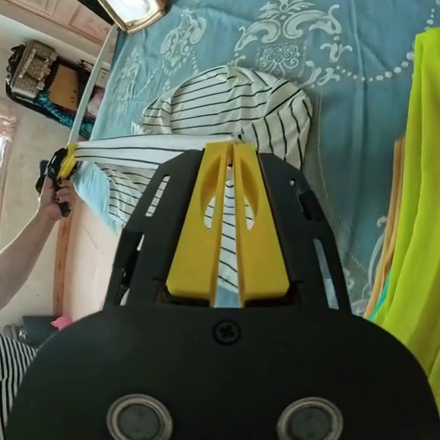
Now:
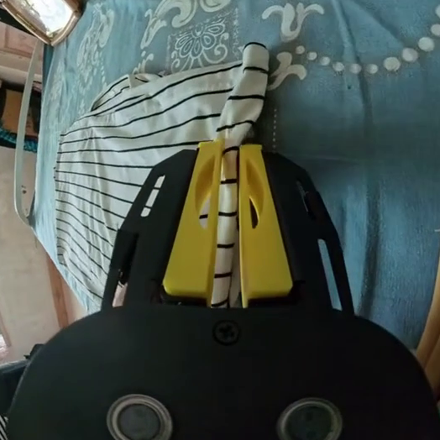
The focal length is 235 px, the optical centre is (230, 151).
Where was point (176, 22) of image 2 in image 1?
[265, 39]
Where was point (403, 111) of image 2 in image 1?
[381, 98]
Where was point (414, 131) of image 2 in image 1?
[385, 106]
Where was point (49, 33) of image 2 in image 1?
[126, 21]
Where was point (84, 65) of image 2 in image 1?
[170, 54]
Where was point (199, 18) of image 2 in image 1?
[281, 40]
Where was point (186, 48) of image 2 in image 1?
[271, 56]
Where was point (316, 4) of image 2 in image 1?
[349, 45]
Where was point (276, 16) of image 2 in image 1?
[327, 49]
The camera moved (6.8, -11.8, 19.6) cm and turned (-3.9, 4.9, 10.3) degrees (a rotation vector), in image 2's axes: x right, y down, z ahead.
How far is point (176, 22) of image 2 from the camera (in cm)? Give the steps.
Match in image 1: (265, 39)
Lens distortion: too large to triangulate
Depth by eye: about 32.1 cm
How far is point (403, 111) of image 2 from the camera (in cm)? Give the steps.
Match in image 1: (381, 98)
Lens distortion: too large to triangulate
Depth by eye: about 14.3 cm
